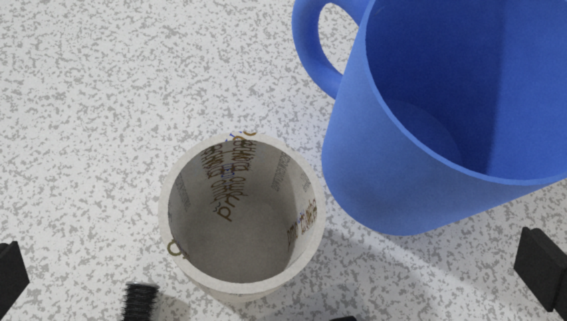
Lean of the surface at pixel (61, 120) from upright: 90 deg
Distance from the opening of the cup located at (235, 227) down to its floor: 1.9 in
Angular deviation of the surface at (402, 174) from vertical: 3 deg
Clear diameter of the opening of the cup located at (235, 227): 1.6 in
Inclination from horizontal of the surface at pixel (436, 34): 86 deg
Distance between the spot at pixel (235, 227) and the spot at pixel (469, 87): 4.1 in
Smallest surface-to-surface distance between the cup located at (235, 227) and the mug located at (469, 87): 0.6 in
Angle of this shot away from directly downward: 23 deg
